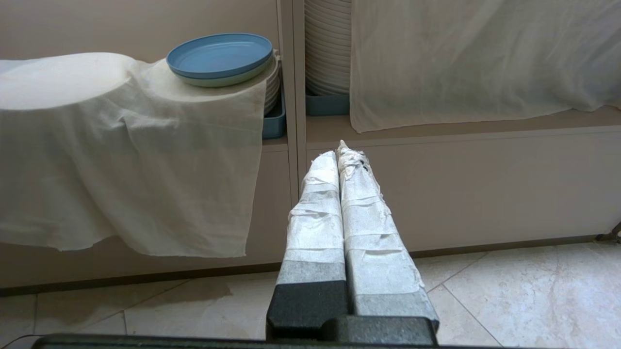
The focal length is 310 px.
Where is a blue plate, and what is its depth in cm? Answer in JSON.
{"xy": [216, 56], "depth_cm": 60.5}
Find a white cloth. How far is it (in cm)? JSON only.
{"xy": [130, 144], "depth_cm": 50.9}
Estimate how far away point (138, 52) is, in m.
0.732
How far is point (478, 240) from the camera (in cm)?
78.6
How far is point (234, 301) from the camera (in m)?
0.742
